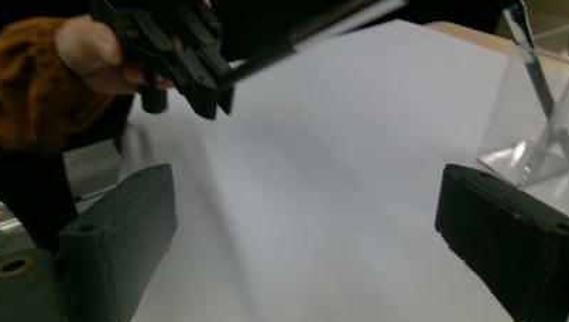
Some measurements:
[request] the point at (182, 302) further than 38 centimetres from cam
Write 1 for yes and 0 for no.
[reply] 0
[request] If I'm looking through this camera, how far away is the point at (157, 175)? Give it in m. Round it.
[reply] 0.08 metres
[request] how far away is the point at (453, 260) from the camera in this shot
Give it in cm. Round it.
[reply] 20 centimetres
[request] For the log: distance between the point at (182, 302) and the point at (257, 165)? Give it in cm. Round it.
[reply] 14 centimetres
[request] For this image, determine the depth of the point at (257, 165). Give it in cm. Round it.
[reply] 30 centimetres
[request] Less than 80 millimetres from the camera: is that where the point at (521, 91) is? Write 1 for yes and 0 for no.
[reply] 0
